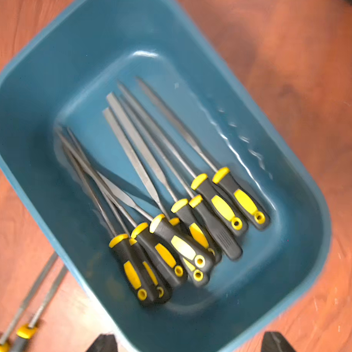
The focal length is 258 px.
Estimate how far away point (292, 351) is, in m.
0.08
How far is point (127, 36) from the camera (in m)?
0.22
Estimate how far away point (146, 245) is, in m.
0.23
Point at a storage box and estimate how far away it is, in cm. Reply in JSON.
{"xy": [26, 116], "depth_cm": 22.3}
